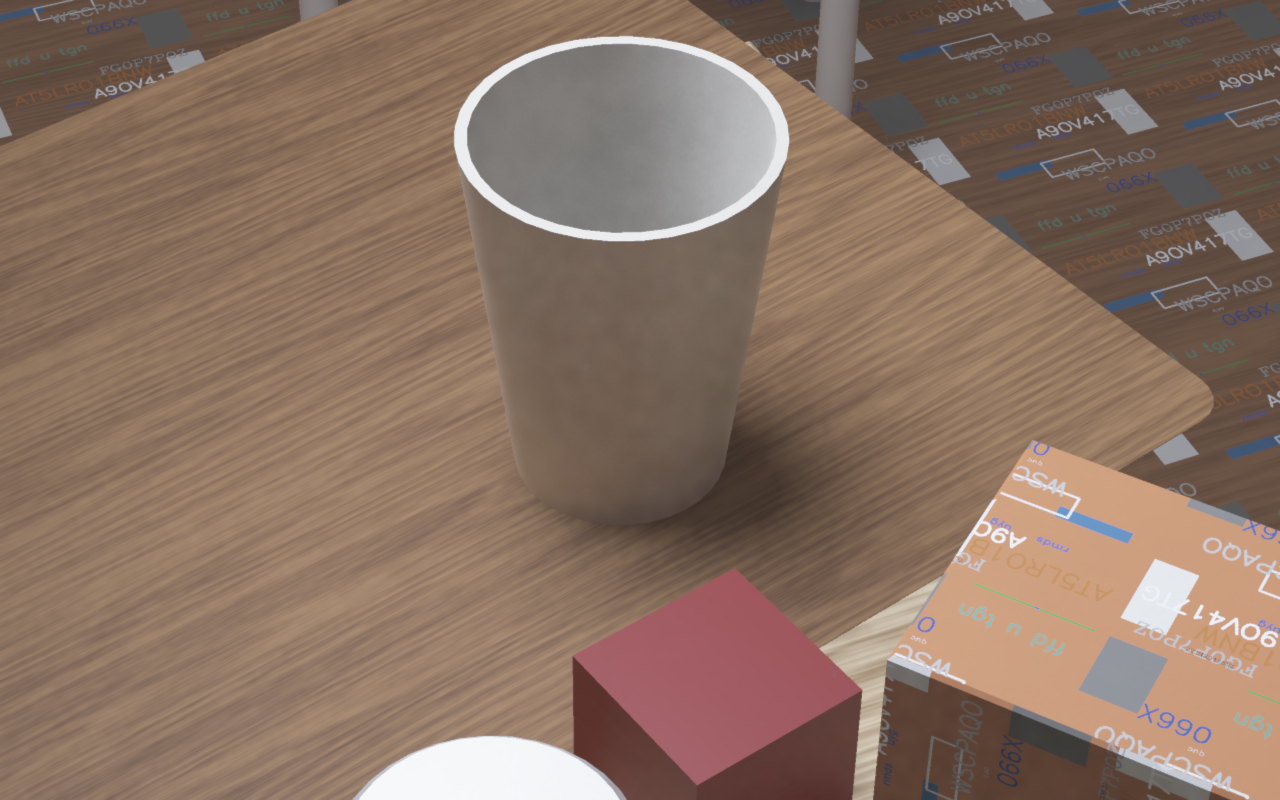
[request] whats closer to the camera the point at (769, 478) or the cube at pixel (716, 704)
[reply] the cube at pixel (716, 704)
[request] How much larger is the depth of the point at (1274, 338) than that of the cup at pixel (620, 308)?
[reply] ~148.8 centimeters
[request] The point at (272, 322) and the cube at pixel (716, 704): distance?
[reply] ~22.3 centimeters
[request] Quick one: depth of the point at (325, 443)?
[reply] ~75.8 centimeters
[request] Let me know whether the point at (1257, 0) is farther from the camera than 200 centimeters.
[reply] yes
[request] What distance is the point at (595, 97) from the camera at?
[reply] ~72.1 centimeters
